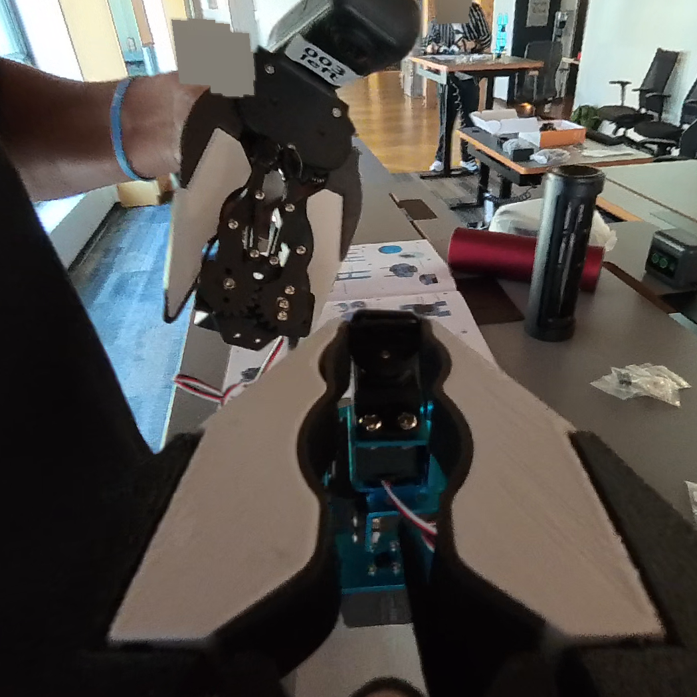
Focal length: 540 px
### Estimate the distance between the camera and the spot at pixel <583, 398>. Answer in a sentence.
Looking through the camera, the spot at pixel <583, 398> is about 49.6 cm away.

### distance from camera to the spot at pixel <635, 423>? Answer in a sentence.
Along the camera's viewing axis, the spot at pixel <635, 423> is 45.9 cm out.

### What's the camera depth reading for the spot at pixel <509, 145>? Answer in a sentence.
The distance from the camera to the spot at pixel <509, 145> is 306.5 cm.

